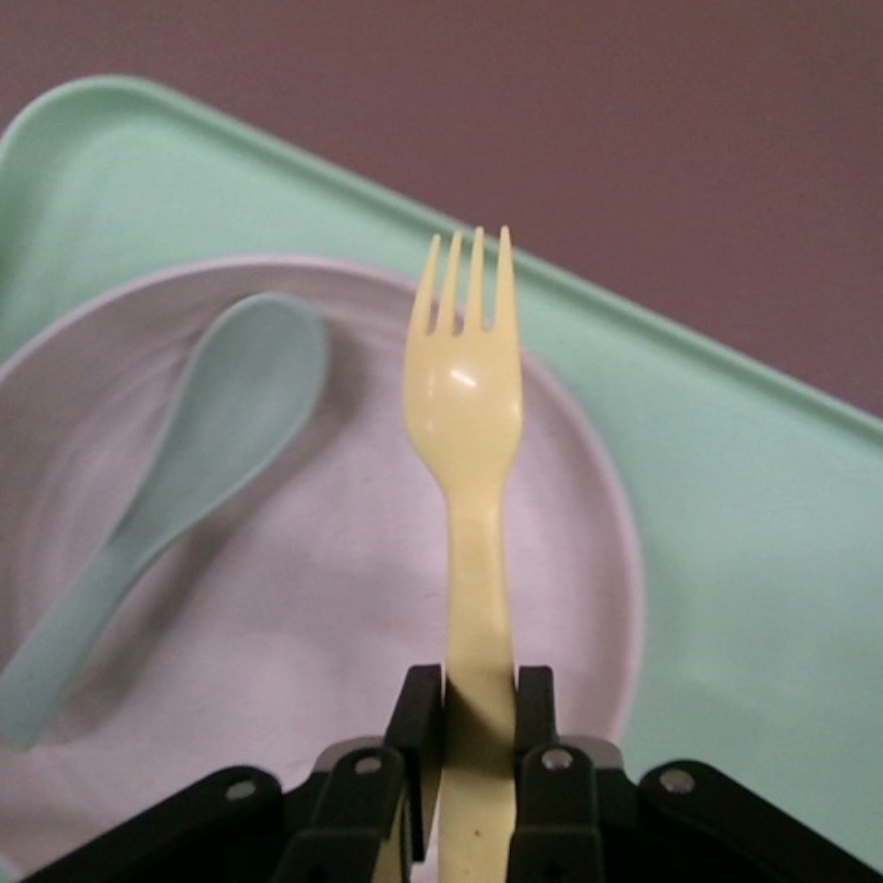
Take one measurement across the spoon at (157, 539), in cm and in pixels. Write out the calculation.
True size ≈ 13.9 cm
Endpoints: (38, 740), (300, 301)
Size in pixels = √((300 − 38)² + (740 − 301)²) = 511 px
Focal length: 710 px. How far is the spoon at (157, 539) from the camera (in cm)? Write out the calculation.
Depth = focal length × true size / size in pixels = 710 × 13.9 / 511 = 19.3 cm
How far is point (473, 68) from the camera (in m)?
0.218
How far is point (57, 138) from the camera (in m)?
0.202
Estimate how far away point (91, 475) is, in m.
0.201
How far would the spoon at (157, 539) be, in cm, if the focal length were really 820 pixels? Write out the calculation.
Depth = focal length × true size / size in pixels = 820 × 13.9 / 511 = 22.3 cm
